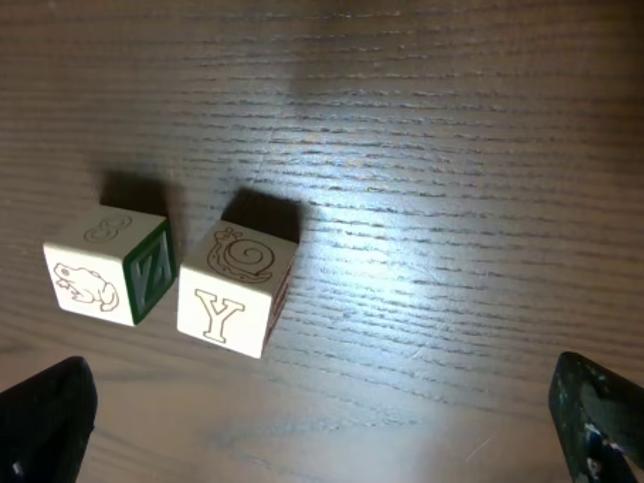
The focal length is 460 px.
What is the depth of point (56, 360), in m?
0.23
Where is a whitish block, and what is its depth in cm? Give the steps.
Position in the image: (234, 272)
Opposite edges: (212, 343), (250, 230)
Size in the image = sqrt((250 - 212)^2 + (343 - 230)^2) = 119 px
Real size ≈ 3.9 cm
Distance from the camera = focal length * real size / size in the image = 460 * 3.9 / 119 = 15.1 cm
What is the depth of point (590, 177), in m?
0.12
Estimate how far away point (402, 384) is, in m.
0.18
